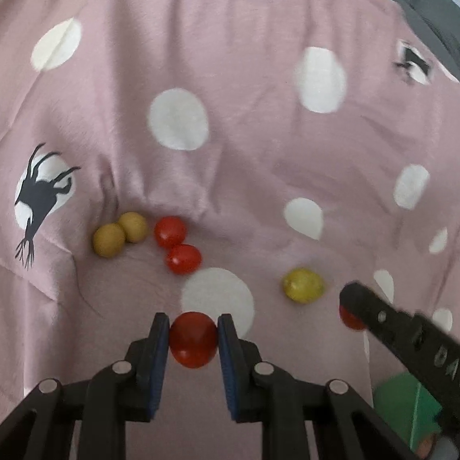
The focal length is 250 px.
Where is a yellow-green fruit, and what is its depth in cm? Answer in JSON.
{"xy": [302, 285], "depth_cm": 22.7}
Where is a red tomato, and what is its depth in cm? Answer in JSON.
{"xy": [193, 344], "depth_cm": 11.2}
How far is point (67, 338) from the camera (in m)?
0.14
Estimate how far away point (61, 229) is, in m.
0.15
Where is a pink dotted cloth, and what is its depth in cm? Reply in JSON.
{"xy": [235, 156], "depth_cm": 25.8}
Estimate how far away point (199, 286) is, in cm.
21.6
